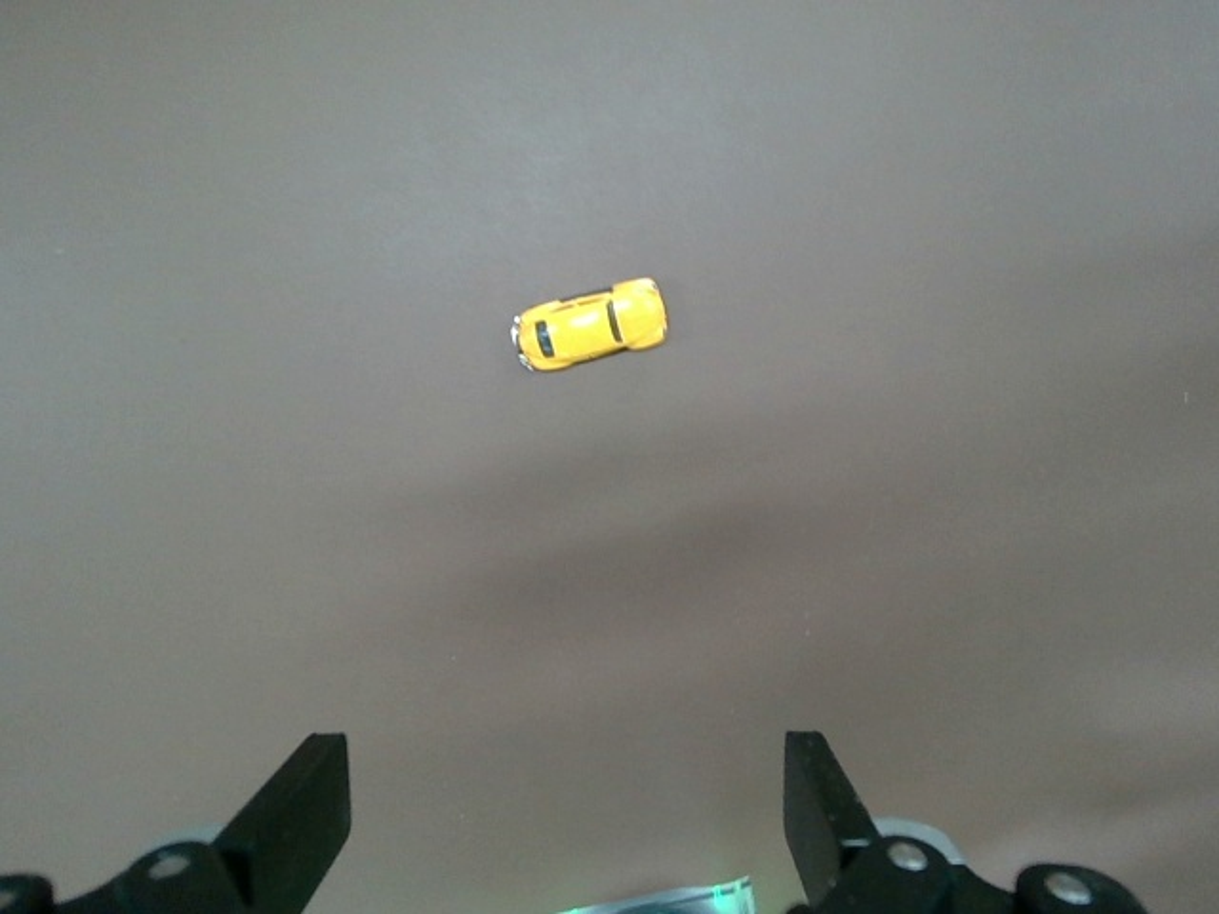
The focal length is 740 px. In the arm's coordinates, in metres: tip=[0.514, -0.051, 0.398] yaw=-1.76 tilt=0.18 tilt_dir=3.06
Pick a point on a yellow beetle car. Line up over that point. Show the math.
Yellow beetle car: pixel (568, 332)
Going straight down, the gripper lands at: (590, 408)
Offset right in the image ≈ -0.012 m
Offset up in the image ≈ 0.060 m
Image right, in the arm's axes = (cos(yaw), sin(yaw)) = (cos(-1.76), sin(-1.76)) = (-0.188, -0.982)
Image up, in the arm's axes = (-sin(yaw), cos(yaw)) = (0.982, -0.188)
Move = offset right × image right + offset up × image up = -0.012 × (-0.188, -0.982) + 0.060 × (0.982, -0.188) = (0.061, 0.001) m
New position = tip + move = (0.514, -0.051) + (0.061, 0.001) = (0.575, -0.050) m
Distance to move = √(0.061² + 0.001²) = 0.061 m
Lined up to begin with (within 0.02 m)? 0.061 ≥ 0.02, so no
